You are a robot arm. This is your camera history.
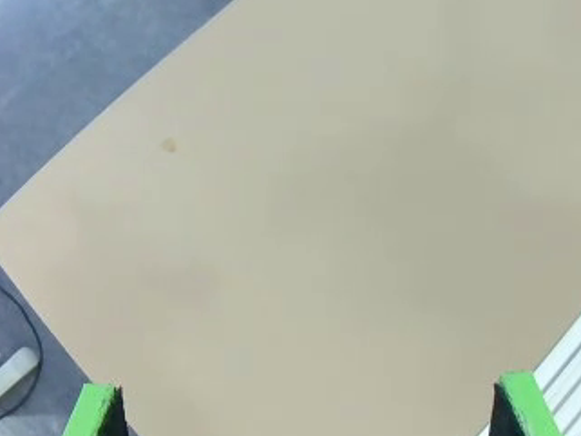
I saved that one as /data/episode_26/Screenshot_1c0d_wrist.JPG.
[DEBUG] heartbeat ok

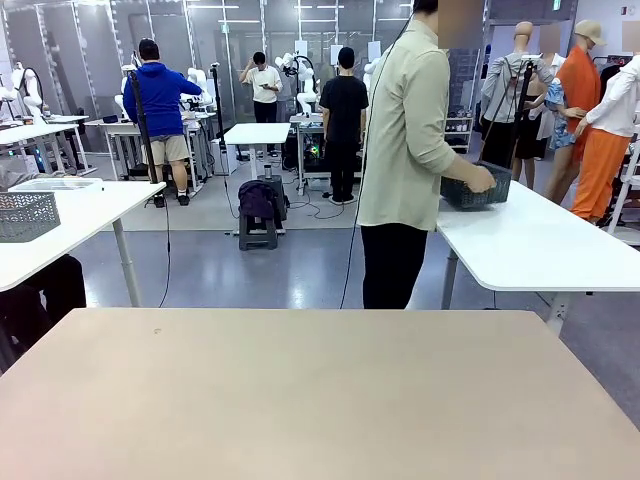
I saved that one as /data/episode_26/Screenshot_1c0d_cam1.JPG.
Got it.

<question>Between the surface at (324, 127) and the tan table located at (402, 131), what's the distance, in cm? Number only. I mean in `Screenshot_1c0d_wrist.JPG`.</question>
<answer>9.5</answer>
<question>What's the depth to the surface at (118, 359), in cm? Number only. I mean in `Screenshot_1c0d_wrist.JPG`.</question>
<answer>73.1</answer>
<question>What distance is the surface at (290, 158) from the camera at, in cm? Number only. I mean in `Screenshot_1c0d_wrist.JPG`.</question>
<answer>78.8</answer>
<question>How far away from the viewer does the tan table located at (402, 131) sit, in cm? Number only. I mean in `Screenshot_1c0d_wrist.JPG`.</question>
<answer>78.8</answer>
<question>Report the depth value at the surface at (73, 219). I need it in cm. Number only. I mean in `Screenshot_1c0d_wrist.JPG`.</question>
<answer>78.6</answer>
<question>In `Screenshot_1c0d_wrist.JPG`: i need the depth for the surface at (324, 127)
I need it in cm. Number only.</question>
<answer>79.7</answer>
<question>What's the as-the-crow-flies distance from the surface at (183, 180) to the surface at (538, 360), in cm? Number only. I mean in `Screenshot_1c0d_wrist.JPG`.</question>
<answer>46.8</answer>
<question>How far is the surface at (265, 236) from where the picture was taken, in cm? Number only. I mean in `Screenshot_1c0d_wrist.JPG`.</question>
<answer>76.1</answer>
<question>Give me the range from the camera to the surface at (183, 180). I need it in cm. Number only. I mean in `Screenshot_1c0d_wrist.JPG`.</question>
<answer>79.0</answer>
